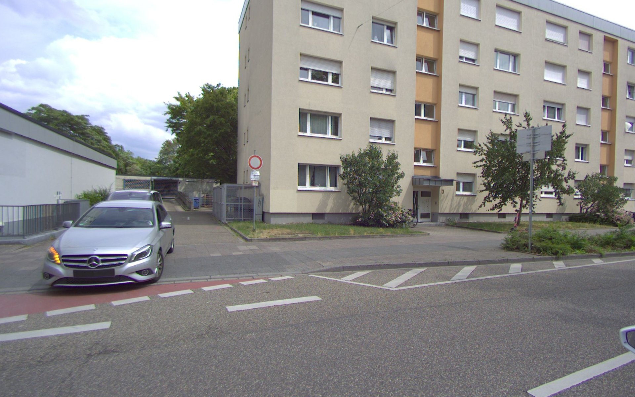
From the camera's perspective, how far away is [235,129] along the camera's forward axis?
27.6 m

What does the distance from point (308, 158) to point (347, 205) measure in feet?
11.1

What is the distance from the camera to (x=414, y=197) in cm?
2279

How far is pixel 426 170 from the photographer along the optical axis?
20.6 metres

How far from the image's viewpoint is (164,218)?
7.15m

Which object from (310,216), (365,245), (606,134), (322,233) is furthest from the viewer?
(606,134)

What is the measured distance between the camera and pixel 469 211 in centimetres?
2174

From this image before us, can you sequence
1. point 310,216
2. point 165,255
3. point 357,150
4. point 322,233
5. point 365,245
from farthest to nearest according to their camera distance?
point 310,216, point 357,150, point 322,233, point 365,245, point 165,255

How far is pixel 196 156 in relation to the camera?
88.5 feet

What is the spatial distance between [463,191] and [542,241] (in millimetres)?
11696

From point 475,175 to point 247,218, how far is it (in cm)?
1514

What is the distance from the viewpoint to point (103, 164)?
25.4 m

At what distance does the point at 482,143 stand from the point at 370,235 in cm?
1345

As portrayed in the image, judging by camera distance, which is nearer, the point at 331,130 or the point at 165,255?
the point at 165,255

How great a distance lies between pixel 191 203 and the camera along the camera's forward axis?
1444 inches

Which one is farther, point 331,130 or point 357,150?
point 331,130

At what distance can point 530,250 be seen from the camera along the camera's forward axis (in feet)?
32.8

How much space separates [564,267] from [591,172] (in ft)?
72.0

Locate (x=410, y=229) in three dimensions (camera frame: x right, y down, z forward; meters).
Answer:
(4.01, 1.22, 14.41)

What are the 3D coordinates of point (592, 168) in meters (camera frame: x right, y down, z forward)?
(22.14, -2.51, 26.45)

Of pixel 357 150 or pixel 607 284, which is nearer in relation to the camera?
pixel 607 284

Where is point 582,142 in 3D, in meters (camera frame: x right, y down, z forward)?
(21.14, -4.55, 26.18)

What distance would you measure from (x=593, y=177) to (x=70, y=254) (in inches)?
1225
